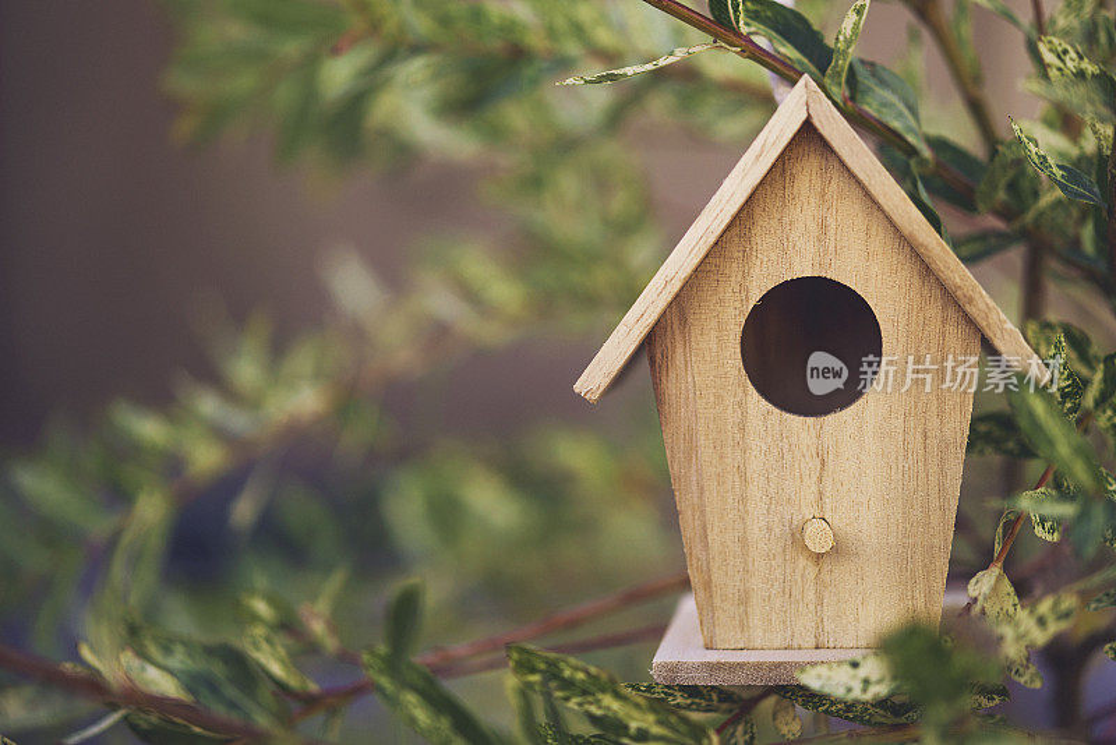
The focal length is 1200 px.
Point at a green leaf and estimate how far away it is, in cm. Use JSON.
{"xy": [131, 571], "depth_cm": 37.6}
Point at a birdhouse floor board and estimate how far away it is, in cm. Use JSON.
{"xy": [735, 663], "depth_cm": 28.3}
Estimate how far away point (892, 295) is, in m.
0.285
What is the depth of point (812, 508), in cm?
29.3
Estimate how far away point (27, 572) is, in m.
0.408
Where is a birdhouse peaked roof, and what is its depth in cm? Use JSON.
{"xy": [741, 193], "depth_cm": 27.2}
